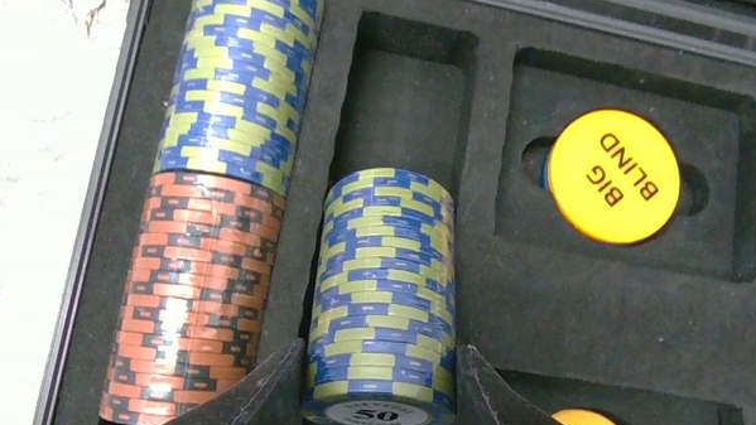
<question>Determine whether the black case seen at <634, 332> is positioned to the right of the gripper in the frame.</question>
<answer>yes</answer>
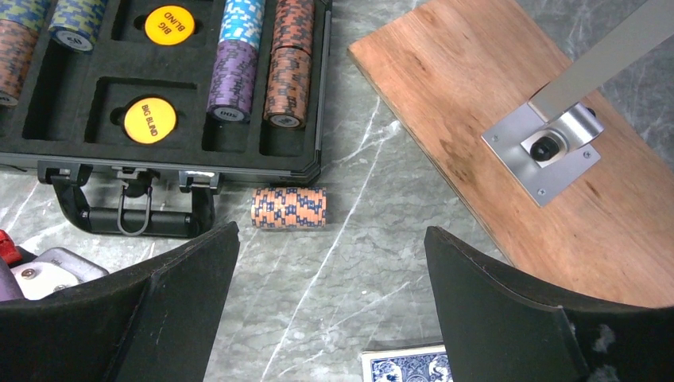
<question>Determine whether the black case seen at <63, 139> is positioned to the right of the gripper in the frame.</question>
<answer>no</answer>
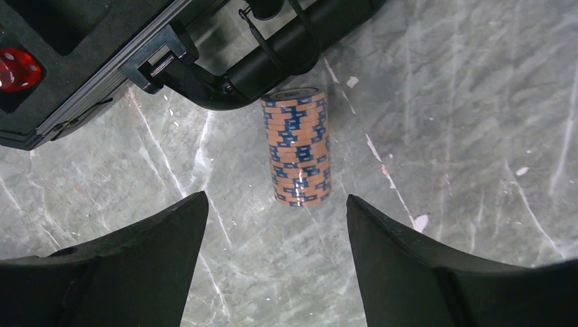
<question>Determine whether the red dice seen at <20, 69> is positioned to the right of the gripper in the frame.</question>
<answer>no</answer>
